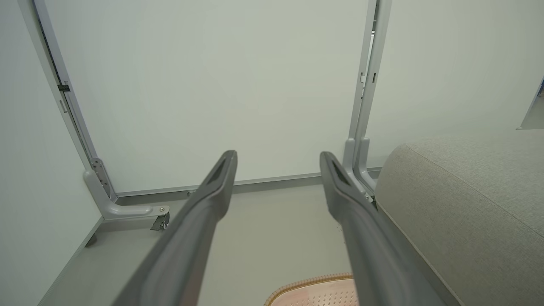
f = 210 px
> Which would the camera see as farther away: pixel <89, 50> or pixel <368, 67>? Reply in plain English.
The more distant is pixel <368, 67>.
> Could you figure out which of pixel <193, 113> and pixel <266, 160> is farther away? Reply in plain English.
Pixel <266, 160>.
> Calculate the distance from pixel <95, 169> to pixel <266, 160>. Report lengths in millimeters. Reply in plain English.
That's roughly 623 mm.
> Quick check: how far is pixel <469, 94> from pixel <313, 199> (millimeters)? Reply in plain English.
Straight line: 827 mm.
